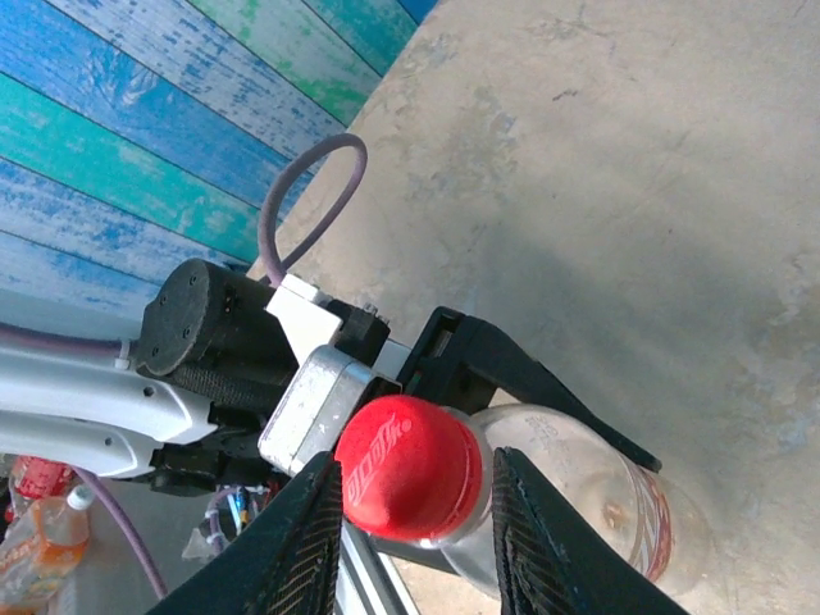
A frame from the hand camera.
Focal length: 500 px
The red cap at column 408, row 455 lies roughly 11 mm from the fingertips.
